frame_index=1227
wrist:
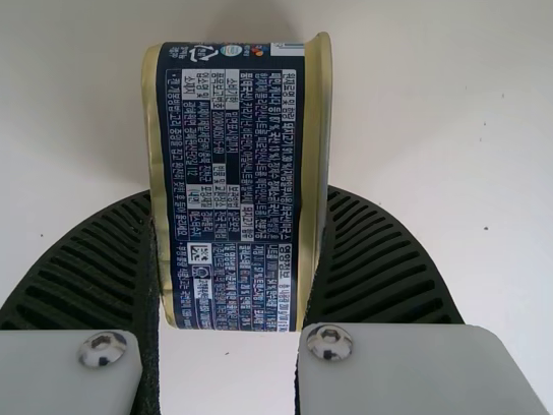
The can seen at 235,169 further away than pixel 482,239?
no
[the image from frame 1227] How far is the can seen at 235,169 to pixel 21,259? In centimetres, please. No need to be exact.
That's roughly 14 centimetres.
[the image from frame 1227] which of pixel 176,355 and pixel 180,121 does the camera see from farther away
Pixel 176,355 sits farther back.
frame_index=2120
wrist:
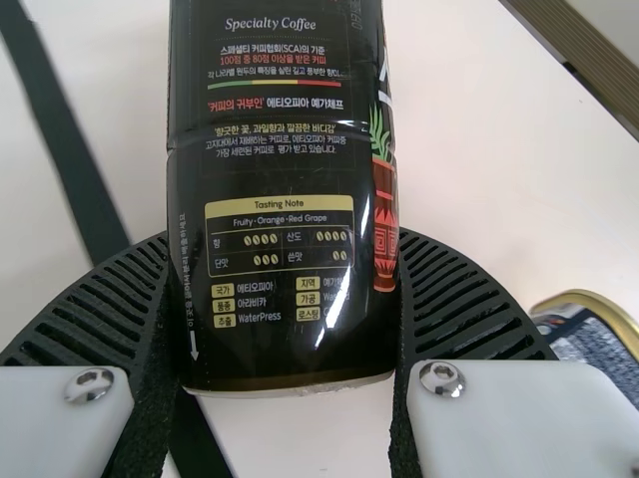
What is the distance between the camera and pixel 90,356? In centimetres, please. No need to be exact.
7 centimetres, roughly.
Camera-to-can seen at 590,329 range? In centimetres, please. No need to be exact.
Looks like 14 centimetres.
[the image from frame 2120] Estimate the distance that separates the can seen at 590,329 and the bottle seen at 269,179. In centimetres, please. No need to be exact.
Roughly 13 centimetres.
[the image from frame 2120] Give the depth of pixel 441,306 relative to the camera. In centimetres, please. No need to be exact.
The camera is 9 centimetres from pixel 441,306.
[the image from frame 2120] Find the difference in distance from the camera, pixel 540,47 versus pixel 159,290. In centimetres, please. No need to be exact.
by 19 centimetres
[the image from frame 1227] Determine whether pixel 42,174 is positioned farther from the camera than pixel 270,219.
yes
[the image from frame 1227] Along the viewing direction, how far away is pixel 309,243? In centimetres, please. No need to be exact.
That's 11 centimetres.
